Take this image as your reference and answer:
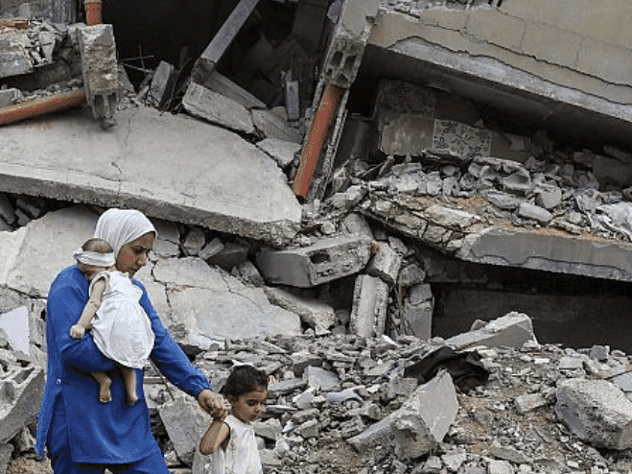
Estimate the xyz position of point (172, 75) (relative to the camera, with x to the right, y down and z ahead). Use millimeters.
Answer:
(-1336, -1500, 12273)

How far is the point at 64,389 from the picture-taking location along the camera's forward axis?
4.43 metres

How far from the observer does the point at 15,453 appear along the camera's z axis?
6.67 metres

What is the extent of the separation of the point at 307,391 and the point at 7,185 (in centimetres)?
319

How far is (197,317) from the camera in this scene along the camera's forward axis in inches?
359

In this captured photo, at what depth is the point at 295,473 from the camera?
6299 millimetres

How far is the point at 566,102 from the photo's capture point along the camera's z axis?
11.5m

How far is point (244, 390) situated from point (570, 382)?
2.45 meters

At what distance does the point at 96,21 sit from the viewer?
12.0 meters

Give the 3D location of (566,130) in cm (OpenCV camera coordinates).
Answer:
(234, -99, 1239)

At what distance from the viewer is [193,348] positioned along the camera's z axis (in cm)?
799

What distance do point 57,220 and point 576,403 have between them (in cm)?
437

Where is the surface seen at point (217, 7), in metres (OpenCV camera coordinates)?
(-1.15, -2.66, 15.31)

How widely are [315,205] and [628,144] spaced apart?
11.4 feet

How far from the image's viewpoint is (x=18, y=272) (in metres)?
8.71

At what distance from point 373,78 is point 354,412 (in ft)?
18.9

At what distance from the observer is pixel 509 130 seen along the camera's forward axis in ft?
39.9

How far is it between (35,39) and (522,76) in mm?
4150
